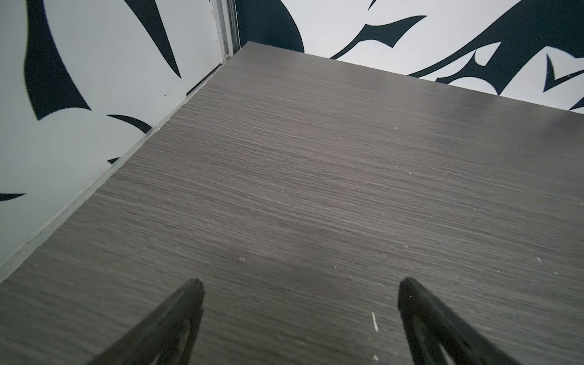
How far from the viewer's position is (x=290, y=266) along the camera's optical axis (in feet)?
0.515

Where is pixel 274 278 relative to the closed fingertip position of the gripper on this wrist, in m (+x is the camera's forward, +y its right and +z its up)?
(0.057, -0.017, -0.020)

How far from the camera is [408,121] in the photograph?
29.4 centimetres

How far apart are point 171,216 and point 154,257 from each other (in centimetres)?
3.3

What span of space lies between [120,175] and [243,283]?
0.162 metres

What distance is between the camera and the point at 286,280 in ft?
0.495

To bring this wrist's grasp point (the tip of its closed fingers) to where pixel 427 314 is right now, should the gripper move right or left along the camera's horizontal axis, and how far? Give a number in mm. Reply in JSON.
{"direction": "right", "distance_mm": 49}

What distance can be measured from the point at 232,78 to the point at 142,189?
0.716 ft

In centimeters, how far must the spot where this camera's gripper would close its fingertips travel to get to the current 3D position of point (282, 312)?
5.8

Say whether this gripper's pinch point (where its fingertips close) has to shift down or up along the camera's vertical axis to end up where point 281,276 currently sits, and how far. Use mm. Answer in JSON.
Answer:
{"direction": "down", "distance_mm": 20}

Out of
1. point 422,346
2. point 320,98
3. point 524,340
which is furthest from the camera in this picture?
point 320,98

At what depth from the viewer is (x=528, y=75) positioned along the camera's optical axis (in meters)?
0.362

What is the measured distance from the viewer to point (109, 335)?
0.125m

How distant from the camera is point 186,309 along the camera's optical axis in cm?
8.3

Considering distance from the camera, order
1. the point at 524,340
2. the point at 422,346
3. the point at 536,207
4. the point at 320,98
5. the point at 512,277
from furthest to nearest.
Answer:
the point at 320,98, the point at 536,207, the point at 512,277, the point at 524,340, the point at 422,346

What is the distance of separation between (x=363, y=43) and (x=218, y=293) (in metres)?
0.443

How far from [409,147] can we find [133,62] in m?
0.360

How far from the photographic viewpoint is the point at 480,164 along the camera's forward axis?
0.249m

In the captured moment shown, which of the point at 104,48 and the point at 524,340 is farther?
the point at 104,48

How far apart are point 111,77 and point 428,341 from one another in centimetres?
34.8

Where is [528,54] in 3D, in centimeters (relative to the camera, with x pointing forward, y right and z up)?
(34.5, 39.1, 19.1)

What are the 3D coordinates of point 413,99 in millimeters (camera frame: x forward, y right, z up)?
(338, 191, 118)

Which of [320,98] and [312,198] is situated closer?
[312,198]

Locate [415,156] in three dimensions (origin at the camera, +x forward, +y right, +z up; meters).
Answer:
(0.248, 0.143, 0.021)

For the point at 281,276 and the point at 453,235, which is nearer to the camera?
the point at 281,276

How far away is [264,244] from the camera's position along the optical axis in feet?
0.545

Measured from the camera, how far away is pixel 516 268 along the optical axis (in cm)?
17.1
